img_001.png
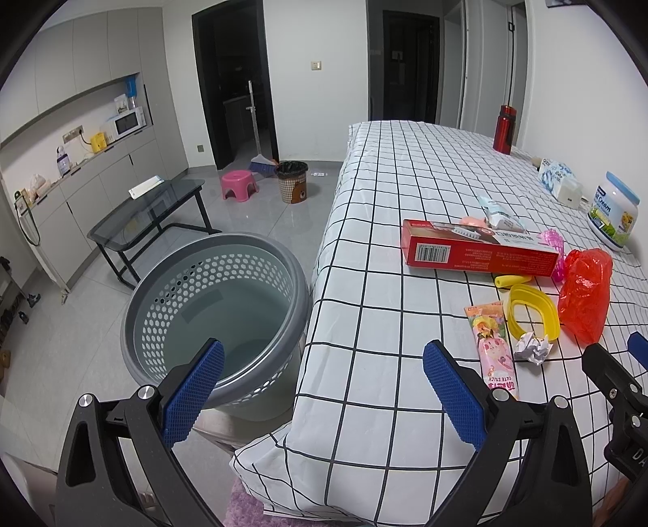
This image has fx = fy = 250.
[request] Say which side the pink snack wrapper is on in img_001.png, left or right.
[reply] Right.
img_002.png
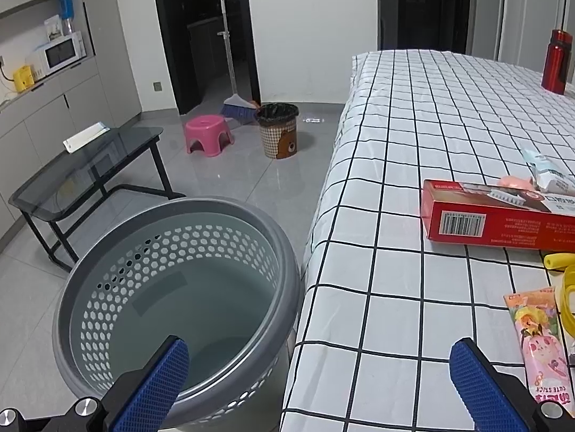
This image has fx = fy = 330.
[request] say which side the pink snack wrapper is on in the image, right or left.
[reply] Right.
